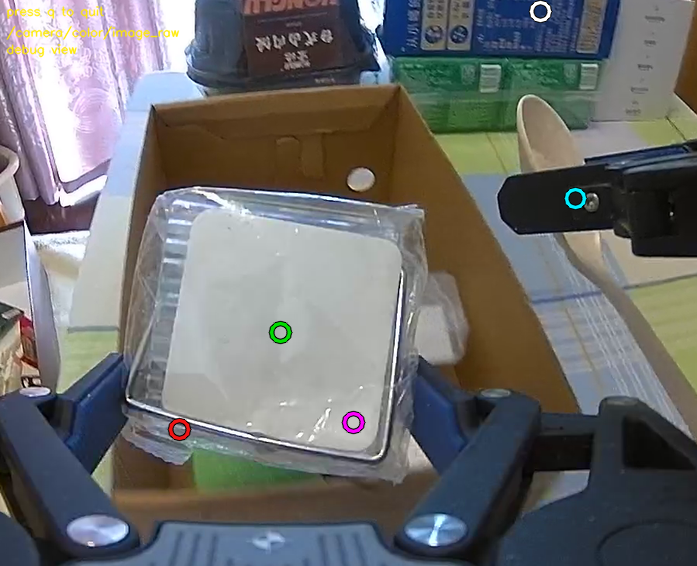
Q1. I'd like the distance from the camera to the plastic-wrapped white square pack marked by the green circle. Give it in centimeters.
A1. Estimated at 13.1cm.

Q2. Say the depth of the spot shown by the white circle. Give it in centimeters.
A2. The depth is 54.7cm.

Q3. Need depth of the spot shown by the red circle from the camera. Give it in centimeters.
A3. 12.6cm from the camera.

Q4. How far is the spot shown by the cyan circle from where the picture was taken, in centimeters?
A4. About 14.5cm.

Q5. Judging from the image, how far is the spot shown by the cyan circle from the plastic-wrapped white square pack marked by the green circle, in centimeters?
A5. roughly 8.5cm

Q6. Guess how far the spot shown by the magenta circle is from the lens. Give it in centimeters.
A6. The depth is 12.9cm.

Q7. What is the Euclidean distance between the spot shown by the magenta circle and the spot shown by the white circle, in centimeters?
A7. 56.5cm

